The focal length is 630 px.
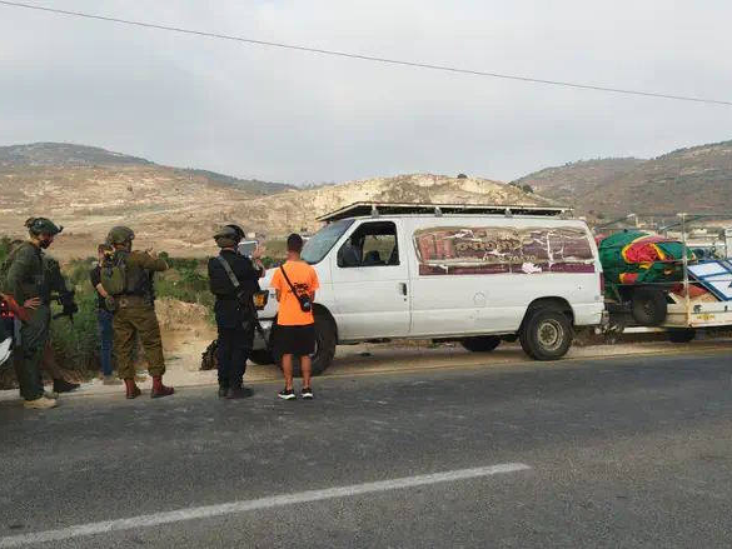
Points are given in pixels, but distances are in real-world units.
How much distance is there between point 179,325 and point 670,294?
1015 centimetres

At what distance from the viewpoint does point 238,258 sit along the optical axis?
22.5ft

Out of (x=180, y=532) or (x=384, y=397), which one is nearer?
(x=180, y=532)

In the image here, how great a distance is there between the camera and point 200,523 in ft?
11.0

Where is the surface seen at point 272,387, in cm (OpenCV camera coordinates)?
(-112, 134, 744)

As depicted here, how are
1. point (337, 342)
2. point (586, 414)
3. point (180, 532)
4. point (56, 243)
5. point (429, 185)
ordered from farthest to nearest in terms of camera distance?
point (429, 185) > point (56, 243) > point (337, 342) > point (586, 414) > point (180, 532)

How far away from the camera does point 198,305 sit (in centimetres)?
1619

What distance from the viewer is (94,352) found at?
9.10 m

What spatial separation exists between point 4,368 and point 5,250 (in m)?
7.42

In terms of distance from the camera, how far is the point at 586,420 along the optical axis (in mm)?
5791

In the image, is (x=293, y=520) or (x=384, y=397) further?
(x=384, y=397)

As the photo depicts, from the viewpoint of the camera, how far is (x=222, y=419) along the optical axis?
5.68 meters

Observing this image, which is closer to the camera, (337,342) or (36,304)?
(36,304)

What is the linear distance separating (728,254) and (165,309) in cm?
1254

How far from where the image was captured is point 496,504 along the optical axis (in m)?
3.70

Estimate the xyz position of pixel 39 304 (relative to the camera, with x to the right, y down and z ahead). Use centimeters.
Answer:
(-335, 31, 633)

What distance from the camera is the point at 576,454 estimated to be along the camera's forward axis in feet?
15.5

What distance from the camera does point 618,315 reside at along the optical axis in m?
11.5

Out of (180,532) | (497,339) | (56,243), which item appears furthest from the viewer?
(56,243)

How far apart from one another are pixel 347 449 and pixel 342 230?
427cm

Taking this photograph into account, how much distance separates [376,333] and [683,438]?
418 cm

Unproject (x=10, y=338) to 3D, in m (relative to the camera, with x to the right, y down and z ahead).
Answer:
(-3.42, 0.61, 5.92)

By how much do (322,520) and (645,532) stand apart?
171 cm
